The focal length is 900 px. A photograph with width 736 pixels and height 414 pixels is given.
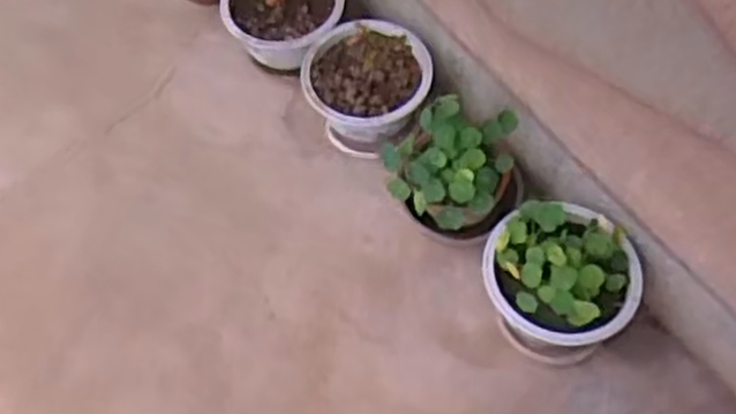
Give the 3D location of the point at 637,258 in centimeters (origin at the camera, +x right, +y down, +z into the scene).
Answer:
(39.0, 7.3, 134.3)

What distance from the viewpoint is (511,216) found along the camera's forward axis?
1366 mm

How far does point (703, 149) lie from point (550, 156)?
1.053ft

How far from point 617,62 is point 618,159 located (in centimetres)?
16.7

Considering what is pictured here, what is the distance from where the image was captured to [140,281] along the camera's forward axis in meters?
1.490

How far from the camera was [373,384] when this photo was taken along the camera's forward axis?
4.532 ft

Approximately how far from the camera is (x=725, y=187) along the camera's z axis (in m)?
1.147

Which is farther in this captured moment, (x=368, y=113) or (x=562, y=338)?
(x=368, y=113)

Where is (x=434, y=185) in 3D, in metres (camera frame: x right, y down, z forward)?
(0.102, -0.035, 1.399)

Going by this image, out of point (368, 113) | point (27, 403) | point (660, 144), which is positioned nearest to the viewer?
point (660, 144)

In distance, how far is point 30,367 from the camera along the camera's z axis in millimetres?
1407

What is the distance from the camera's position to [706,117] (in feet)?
3.679

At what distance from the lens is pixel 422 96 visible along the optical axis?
151.9 centimetres

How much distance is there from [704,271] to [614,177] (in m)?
0.183

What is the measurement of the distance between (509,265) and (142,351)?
23.18 inches

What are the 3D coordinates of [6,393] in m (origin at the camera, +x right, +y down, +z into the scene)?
(-0.562, 0.289, 1.378)

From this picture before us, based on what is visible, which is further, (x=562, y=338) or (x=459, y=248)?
(x=459, y=248)

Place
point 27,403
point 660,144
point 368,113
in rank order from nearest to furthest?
point 660,144 → point 27,403 → point 368,113

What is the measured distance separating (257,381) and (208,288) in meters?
0.181

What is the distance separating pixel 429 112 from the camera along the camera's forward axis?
4.632 ft

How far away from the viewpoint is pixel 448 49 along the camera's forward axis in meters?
1.530

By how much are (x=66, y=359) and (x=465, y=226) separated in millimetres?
668
